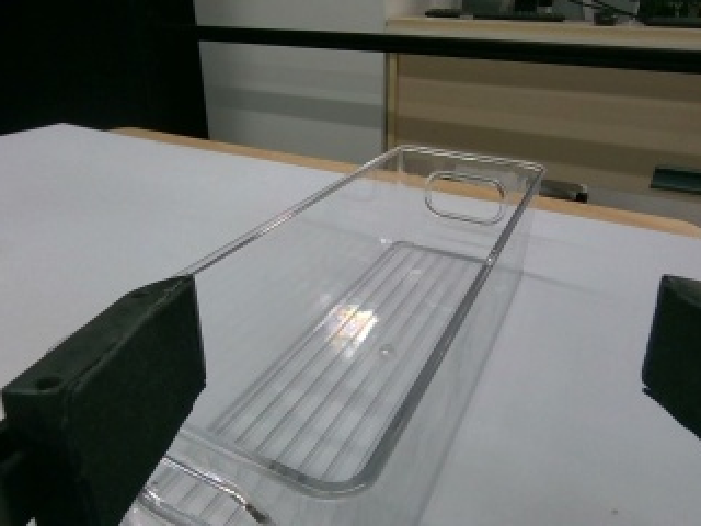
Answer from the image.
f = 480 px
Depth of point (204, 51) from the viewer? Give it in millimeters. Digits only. 1769
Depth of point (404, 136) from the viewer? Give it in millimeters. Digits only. 1561
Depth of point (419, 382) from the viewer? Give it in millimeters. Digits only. 120
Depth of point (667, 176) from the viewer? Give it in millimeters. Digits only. 1227
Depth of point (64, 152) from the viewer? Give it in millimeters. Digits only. 574
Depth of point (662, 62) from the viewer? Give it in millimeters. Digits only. 874
